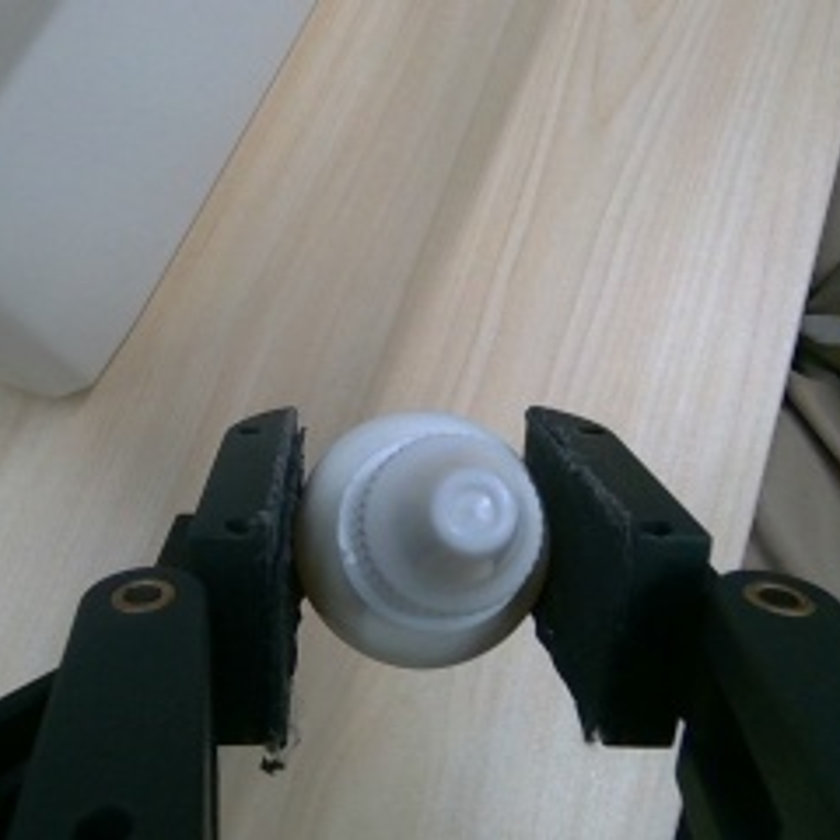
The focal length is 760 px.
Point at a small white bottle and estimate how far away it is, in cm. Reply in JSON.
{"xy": [421, 551], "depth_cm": 7.8}
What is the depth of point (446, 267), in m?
0.215
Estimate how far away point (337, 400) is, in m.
0.206
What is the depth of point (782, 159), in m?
0.225
